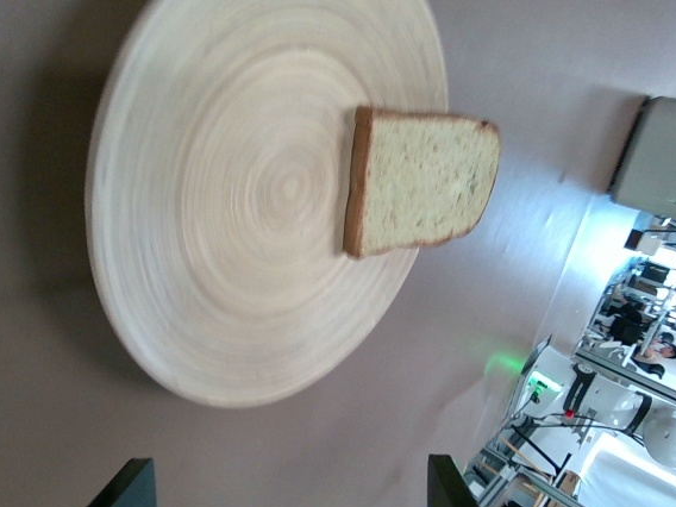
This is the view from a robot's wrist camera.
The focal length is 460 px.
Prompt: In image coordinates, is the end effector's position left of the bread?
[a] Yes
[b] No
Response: a

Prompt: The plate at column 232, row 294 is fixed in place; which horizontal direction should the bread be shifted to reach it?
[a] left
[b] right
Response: a

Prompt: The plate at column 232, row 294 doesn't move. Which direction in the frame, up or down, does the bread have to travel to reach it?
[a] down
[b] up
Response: a

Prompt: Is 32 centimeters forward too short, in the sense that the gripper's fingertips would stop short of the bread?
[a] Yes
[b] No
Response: b

